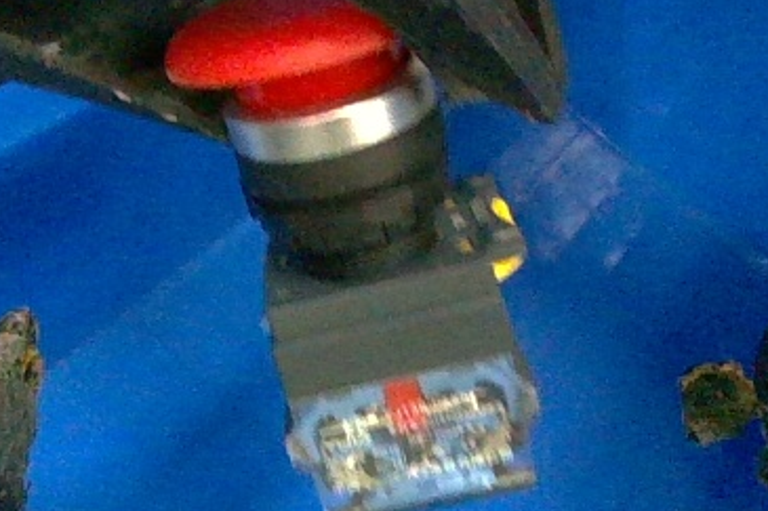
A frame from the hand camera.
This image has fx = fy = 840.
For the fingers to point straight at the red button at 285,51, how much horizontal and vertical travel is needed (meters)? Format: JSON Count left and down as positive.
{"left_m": 0.013, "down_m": -0.032}
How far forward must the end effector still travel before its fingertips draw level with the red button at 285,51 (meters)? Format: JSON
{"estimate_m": 0.012}
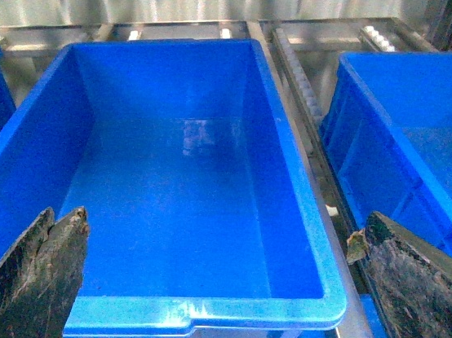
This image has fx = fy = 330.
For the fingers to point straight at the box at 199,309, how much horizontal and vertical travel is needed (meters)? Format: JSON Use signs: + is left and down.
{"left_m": 0.008, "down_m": 0.143}
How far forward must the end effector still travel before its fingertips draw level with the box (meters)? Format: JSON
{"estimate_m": 0.063}
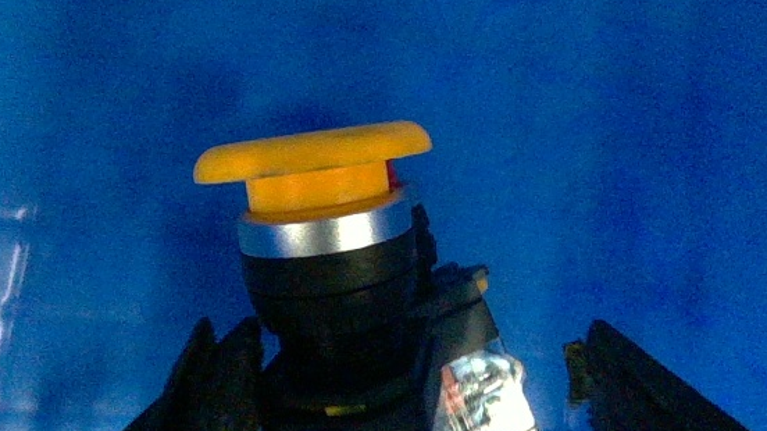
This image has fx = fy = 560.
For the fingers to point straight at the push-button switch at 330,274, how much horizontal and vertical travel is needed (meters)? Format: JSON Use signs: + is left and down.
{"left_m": 0.016, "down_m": -0.016}
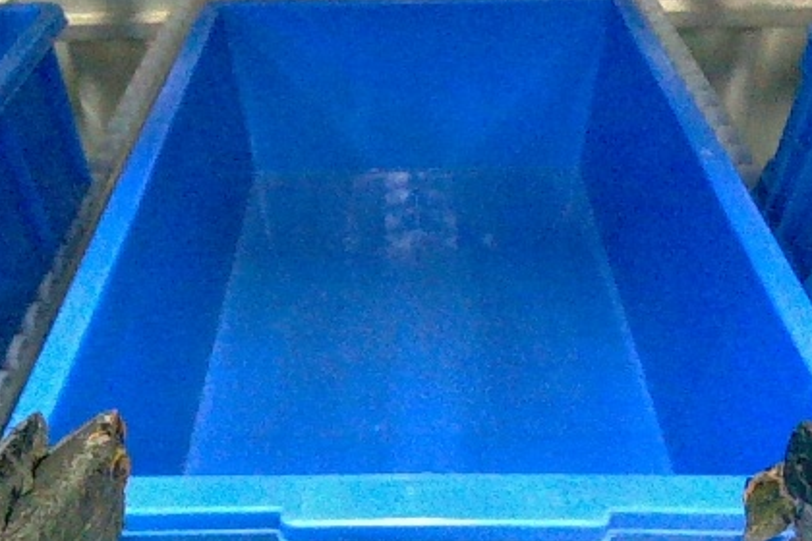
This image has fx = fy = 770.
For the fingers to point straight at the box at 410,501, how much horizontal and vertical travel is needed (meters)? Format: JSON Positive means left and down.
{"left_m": 0.001, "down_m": 0.156}
